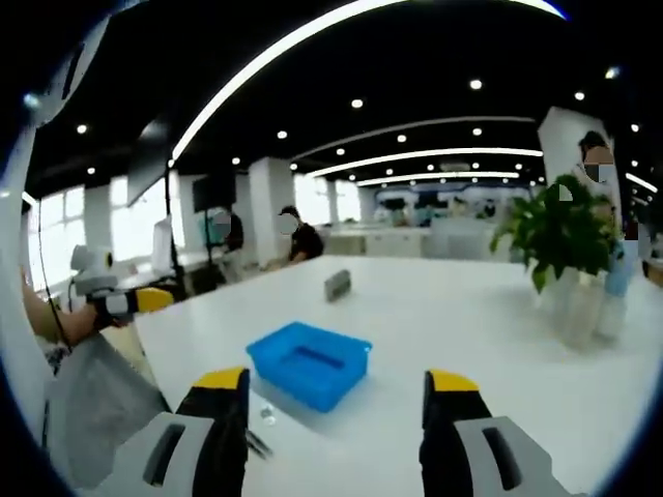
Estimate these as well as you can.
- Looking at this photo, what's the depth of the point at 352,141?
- Close to 380 cm.
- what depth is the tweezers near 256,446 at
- 18 cm.
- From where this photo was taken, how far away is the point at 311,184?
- Around 534 cm.
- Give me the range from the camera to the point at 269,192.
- The point at 269,192 sits about 391 cm away.
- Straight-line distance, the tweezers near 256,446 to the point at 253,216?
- Roughly 455 cm in a straight line.
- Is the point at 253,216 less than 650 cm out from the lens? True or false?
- True.
